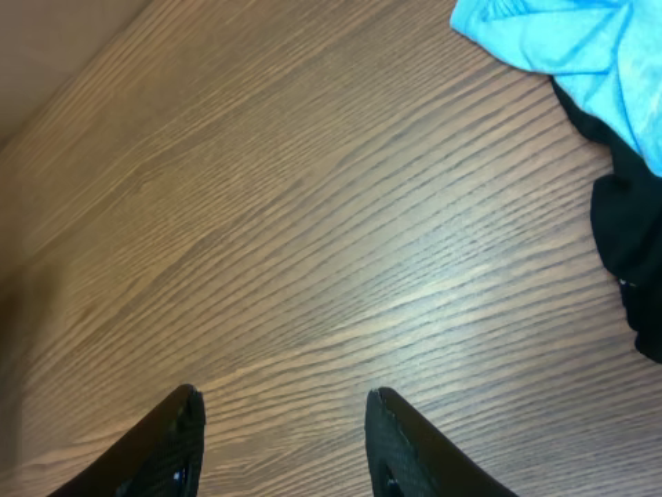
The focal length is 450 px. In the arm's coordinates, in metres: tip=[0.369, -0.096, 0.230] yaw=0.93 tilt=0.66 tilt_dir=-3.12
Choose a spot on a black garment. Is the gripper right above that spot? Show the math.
Black garment: pixel (659, 216)
Going straight down, the gripper lands at: (434, 322)
Error right in the image ≈ 0.119 m
Error up in the image ≈ 0.064 m
Image right, in the arm's axes = (cos(yaw), sin(yaw)) = (cos(0.93), sin(0.93)) = (0.598, 0.802)
Image up, in the arm's axes = (-sin(yaw), cos(yaw)) = (-0.802, 0.598)
Move = error right * image right + error up * image up = 0.119 * (0.598, 0.802) + 0.064 * (-0.802, 0.598) = (0.020, 0.134) m
Target = tip + move = (0.369, -0.096) + (0.020, 0.134) = (0.389, 0.038) m
Distance to move = sqrt(0.020^2 + 0.134^2) = 0.135 m
Lined up (within 0.02 m)? 0.135 >= 0.02, so no
